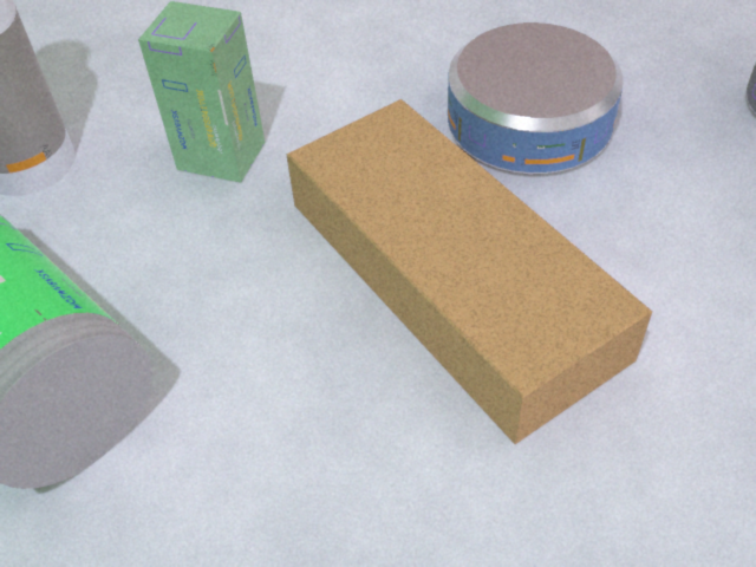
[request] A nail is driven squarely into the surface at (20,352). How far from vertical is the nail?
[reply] About 7°.
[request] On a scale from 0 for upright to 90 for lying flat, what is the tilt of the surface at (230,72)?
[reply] About 0°.
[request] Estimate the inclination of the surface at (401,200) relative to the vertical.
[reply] About 90°.
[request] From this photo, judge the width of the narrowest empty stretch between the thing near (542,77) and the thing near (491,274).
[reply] About 0.023 m.
